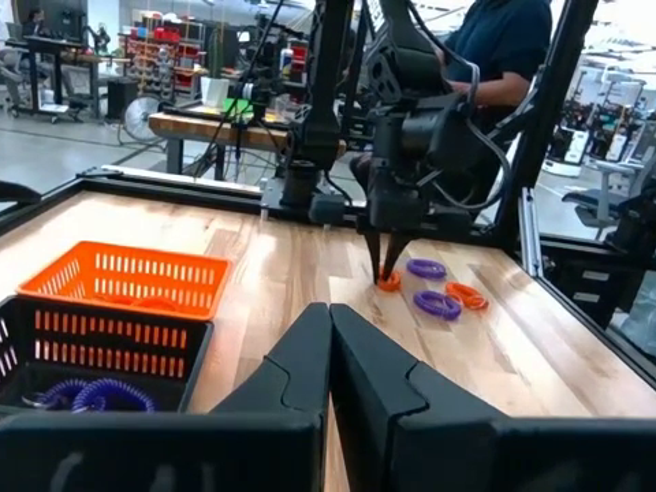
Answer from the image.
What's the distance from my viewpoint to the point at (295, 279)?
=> 2 ft
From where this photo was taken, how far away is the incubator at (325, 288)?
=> no incubator visible
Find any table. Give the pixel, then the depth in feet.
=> (312, 274), 2 ft
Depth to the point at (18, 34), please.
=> 11 ft
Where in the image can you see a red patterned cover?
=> can't see any red patterned cover
